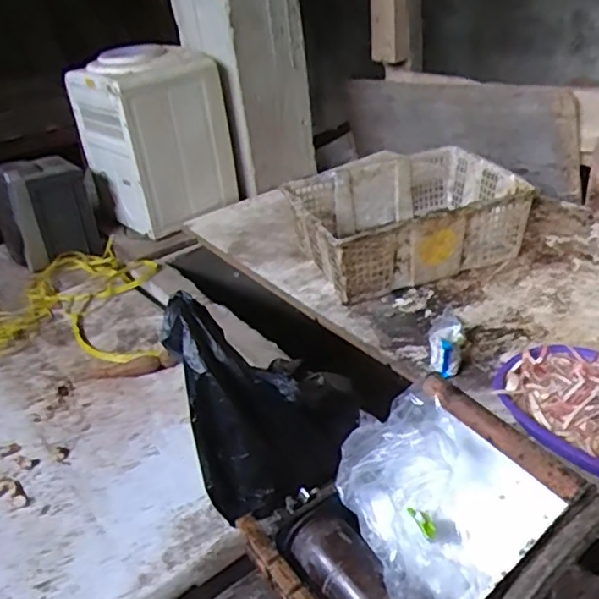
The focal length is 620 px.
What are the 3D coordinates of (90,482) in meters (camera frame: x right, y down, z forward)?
(-0.330, 0.288, 0.974)

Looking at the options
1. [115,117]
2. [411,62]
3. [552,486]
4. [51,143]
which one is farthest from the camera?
[51,143]

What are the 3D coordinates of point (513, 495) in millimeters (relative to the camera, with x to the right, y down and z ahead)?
(181, 166, 523)

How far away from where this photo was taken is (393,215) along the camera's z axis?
1.56 metres

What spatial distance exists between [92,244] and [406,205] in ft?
2.74

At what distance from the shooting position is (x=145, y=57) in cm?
160.5

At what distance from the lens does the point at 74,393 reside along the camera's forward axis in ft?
3.82

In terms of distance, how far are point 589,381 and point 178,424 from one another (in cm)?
65.8

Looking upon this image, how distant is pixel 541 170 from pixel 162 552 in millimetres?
1327

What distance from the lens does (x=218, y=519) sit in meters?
0.89

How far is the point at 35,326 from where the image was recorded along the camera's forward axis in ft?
4.51

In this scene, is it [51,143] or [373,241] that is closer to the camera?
[373,241]

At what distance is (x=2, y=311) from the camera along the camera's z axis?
4.691ft

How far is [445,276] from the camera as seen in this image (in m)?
1.32

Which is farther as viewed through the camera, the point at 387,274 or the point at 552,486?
the point at 387,274

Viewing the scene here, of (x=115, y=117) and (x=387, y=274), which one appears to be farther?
(x=115, y=117)

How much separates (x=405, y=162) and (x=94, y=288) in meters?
0.83

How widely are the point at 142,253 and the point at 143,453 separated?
851 mm

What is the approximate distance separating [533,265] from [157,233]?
3.061 feet

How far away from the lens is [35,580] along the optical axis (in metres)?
0.83

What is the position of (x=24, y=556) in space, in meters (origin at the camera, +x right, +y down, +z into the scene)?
(-0.385, 0.360, 0.869)

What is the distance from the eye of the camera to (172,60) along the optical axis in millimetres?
1624

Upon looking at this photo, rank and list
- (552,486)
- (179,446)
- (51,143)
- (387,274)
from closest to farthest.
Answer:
1. (552,486)
2. (179,446)
3. (387,274)
4. (51,143)
